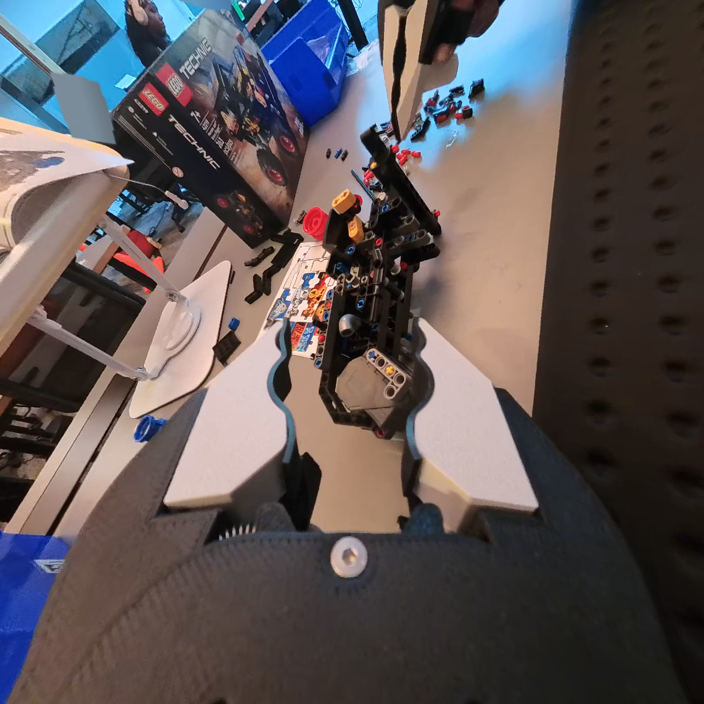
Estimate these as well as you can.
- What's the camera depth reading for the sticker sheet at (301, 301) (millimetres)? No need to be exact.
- 315 mm
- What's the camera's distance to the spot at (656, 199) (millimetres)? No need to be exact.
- 152 mm
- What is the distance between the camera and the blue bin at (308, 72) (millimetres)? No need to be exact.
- 468 mm
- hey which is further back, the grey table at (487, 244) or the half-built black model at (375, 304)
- The grey table
